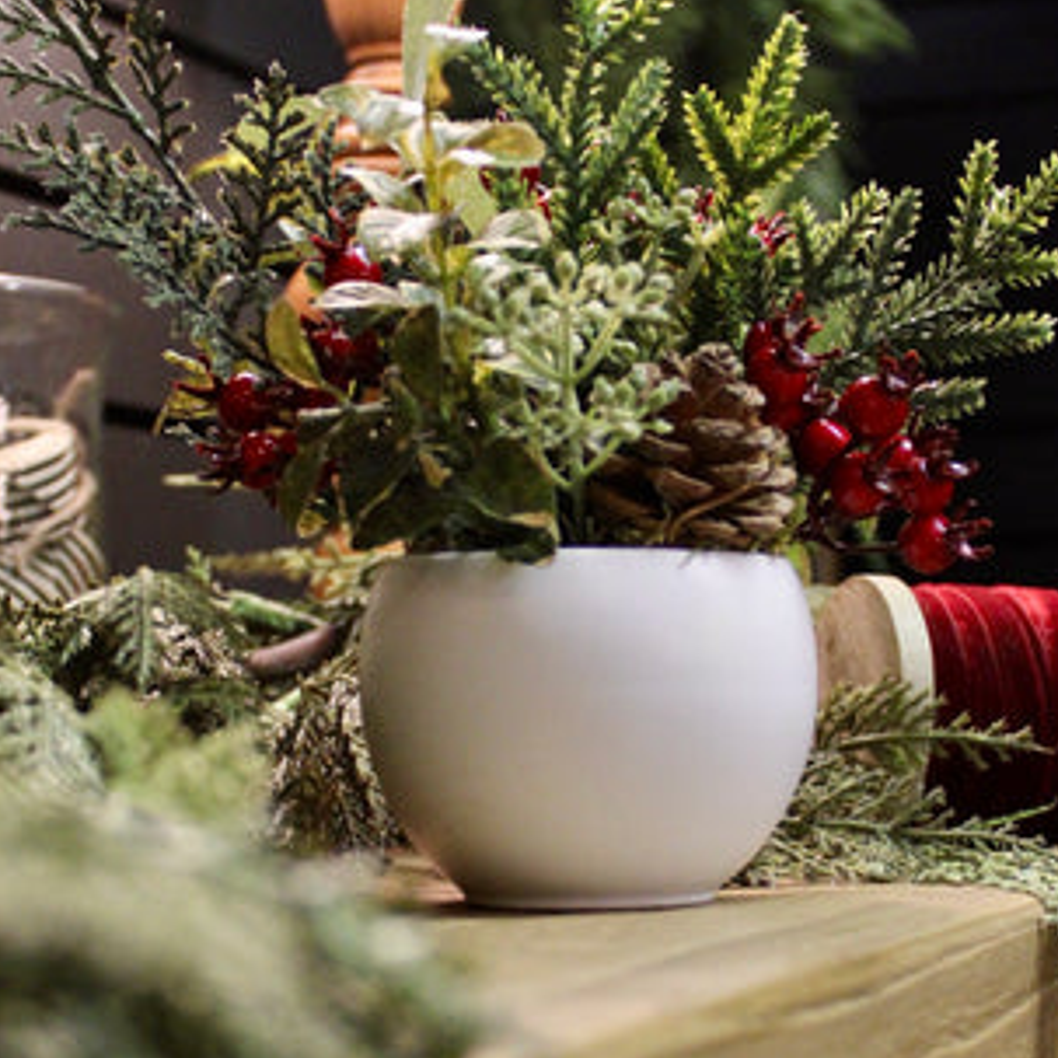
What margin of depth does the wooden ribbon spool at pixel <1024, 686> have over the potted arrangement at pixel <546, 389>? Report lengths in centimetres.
16.5 cm
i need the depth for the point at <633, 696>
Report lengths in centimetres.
69.8 cm
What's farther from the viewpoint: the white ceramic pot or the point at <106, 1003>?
the white ceramic pot
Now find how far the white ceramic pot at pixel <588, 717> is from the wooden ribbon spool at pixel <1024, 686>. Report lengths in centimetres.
21.6 cm
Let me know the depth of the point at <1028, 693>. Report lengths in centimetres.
86.8 cm
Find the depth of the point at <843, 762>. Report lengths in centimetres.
82.3 cm
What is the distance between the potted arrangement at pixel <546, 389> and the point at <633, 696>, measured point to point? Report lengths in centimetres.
7.6 cm
